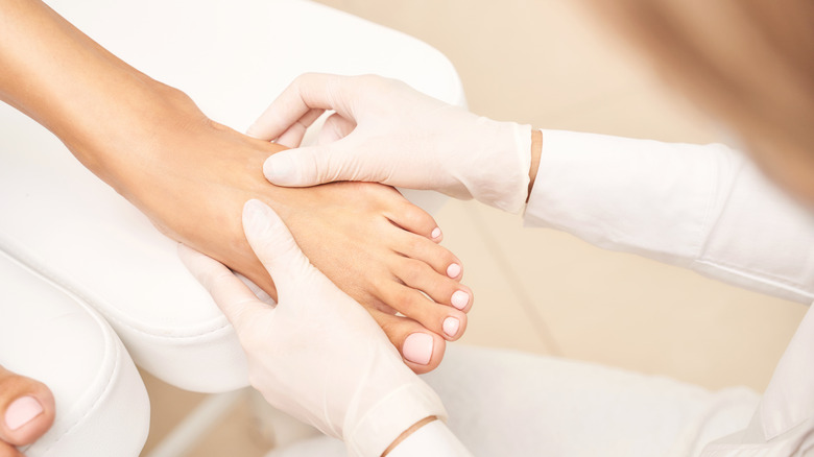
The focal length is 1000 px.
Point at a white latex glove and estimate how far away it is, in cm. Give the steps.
Pixel: (394, 141)
Edge pixels: (259, 118), (530, 164)
Size in pixels = sqrt((530 - 259)^2 + (164 - 118)^2) = 275 px
Real size ≈ 15.0 cm
Depth = focal length * real size / size in pixels = 1000 * 15.0 / 275 = 54.5 cm
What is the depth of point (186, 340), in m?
0.488
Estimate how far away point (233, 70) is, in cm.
56.6
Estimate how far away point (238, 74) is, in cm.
56.6
